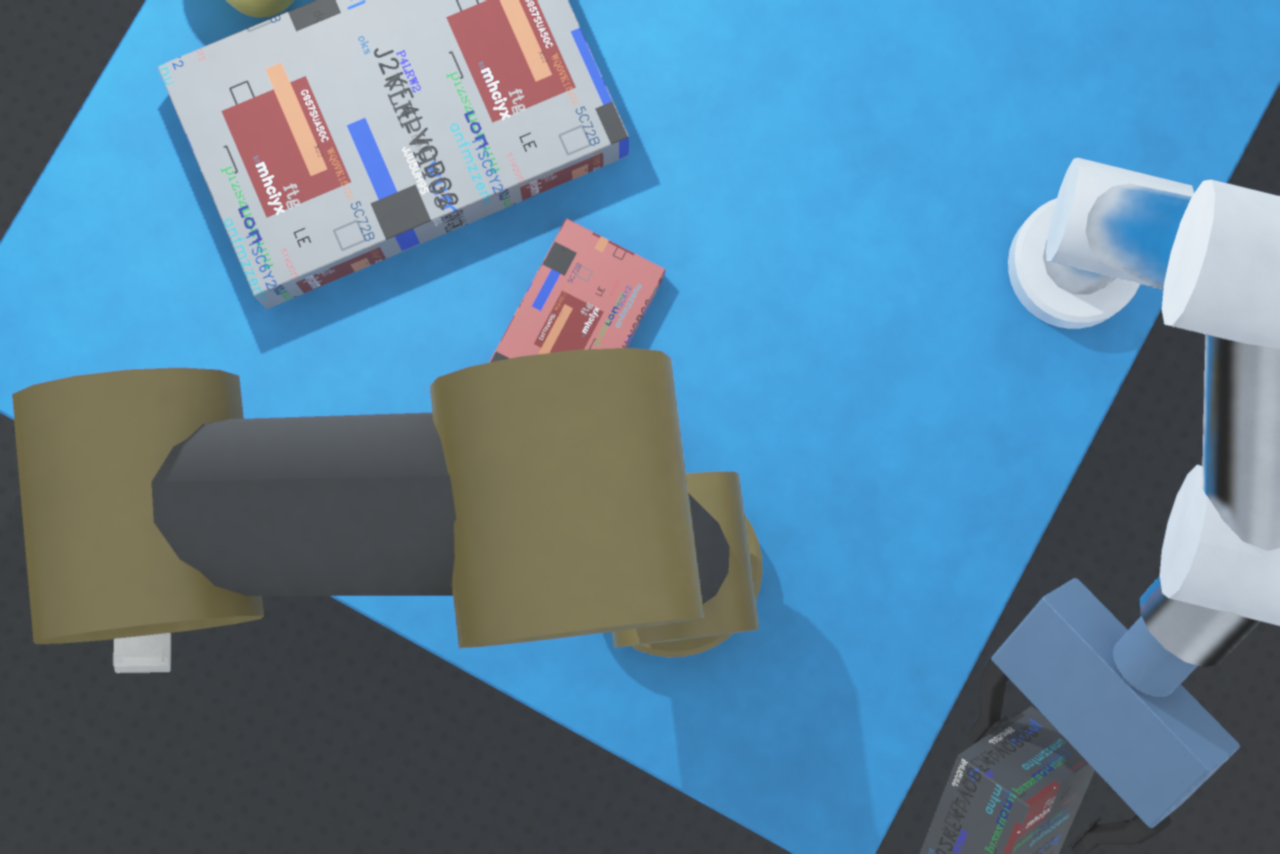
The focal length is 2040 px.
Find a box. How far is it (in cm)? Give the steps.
Pixel: (386, 127)
Endpoints: (209, 188), (581, 31)
Span in pixels = sqrt((581 - 209)**2 + (188 - 31)**2) = 404 px
Physical span ~ 30.5 cm
Distance = focal length * physical span / span in pixels = 2040 * 30.5 / 404 = 154.0 cm
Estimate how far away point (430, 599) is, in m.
1.557
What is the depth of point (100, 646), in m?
2.236
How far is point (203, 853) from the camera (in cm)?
221.1
